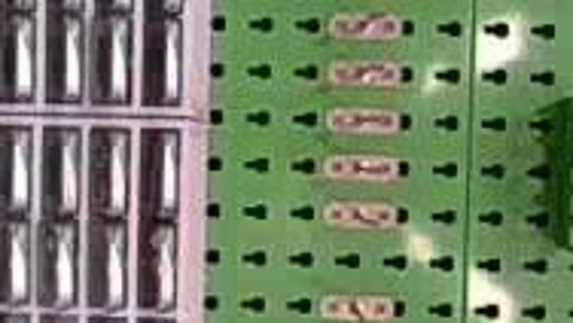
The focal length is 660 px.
less depth (the point at (193, 65) vs the point at (312, 99)) ... The point at (193, 65).
the point at (178, 50) depth ... 539 mm.
camera range to the point at (416, 239) ... 704 mm.
larger camera distance the point at (83, 19) or the point at (416, 59) ... The point at (416, 59).
sensor-to-point at (233, 193) distance ... 700 mm.
